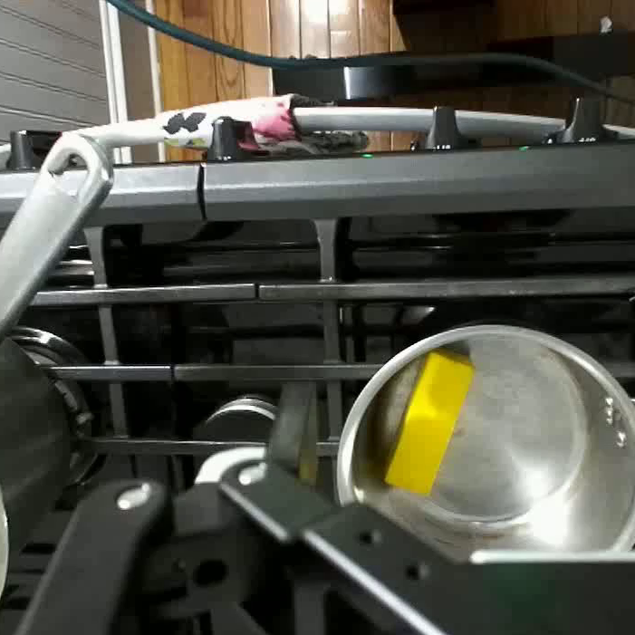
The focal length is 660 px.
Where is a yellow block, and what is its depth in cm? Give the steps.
Pixel: (431, 422)
Endpoints: (405, 489), (453, 353)
Span in pixels = √((453 − 405)² + (489 − 353)²) = 144 px
Real span ≈ 8.5 cm
Distance = focal length × real span ÷ span in pixels = 660 × 8.5 ÷ 144 = 39.0 cm
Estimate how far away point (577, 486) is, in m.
0.397
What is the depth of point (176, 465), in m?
0.481
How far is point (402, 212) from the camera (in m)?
0.395
